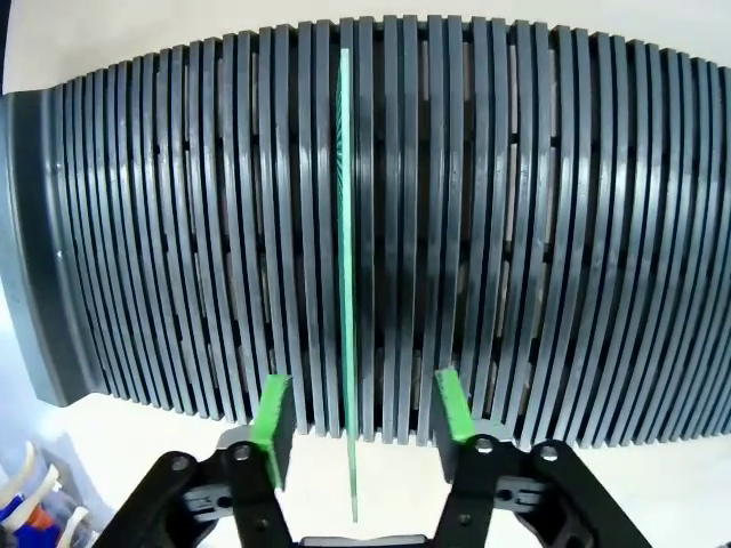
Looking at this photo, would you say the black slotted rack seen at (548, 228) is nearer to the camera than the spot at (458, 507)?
nope
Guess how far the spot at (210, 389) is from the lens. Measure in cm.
Approximately 18.9 cm.
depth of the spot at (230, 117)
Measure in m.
Somewhere near 0.148 m.
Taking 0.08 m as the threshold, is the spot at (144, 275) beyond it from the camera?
yep
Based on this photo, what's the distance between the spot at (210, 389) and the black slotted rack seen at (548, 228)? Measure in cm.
Around 16.8 cm.
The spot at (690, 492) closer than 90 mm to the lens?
nope
